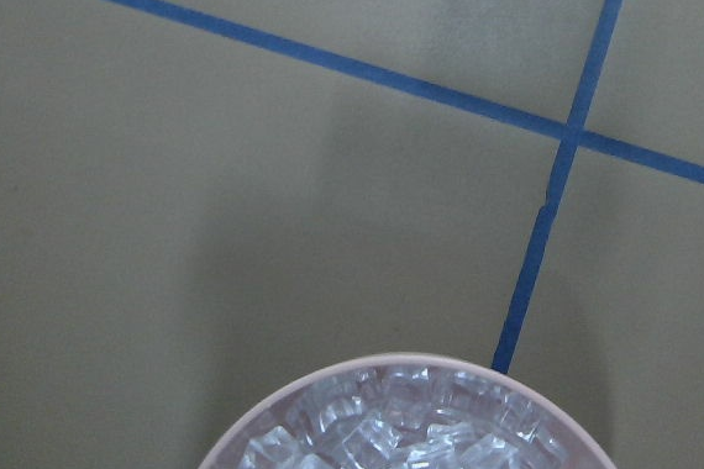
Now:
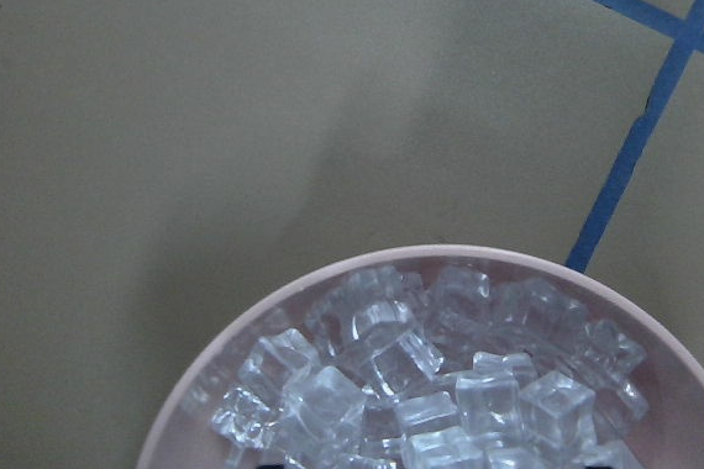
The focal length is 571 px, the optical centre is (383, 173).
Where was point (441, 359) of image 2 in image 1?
[398, 437]
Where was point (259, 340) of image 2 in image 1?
[250, 442]
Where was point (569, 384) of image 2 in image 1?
[501, 444]
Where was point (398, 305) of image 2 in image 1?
[355, 400]
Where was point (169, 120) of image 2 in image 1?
[163, 262]
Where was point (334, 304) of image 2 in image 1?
[305, 404]
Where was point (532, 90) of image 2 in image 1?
[452, 197]
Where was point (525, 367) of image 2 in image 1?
[466, 433]
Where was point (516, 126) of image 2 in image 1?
[444, 228]
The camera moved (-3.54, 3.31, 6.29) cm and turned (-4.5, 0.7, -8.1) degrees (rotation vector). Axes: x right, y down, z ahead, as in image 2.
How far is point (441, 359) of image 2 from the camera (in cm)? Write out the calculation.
Same point in image 1: (398, 437)
Lens distortion: small
With the camera's turn undone = (398, 437) rotated by (4.5, -0.7, 8.1) degrees = (358, 384)
Shift in x = 358 − 441 = -83 px
Pixels from centre = 358 − 383 = -25 px
Depth = (focal length × move right − pixels from centre × move ahead) / shift = (571 × (-3.54) − (-25) × 6.29) / (-83) = (-2021.34 − (-157.25)) / (-83) = -1864.09 / (-83) = 22.5 cm
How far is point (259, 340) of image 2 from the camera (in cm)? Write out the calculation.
Same point in image 1: (250, 442)
Lens distortion: small
With the camera's turn undone = (250, 442) rotated by (4.5, -0.7, 8.1) degrees = (214, 369)
Shift in x = 214 − 259 = -45 px
Pixels from centre = 214 − 383 = -169 px
Depth = (focal length × move right − pixels from centre × move ahead) / shift = (571 × (-3.54) − (-169) × 6.29) / (-45) = (-2021.34 − (-1063.01)) / (-45) = -958.33 / (-45) = 21.3 cm
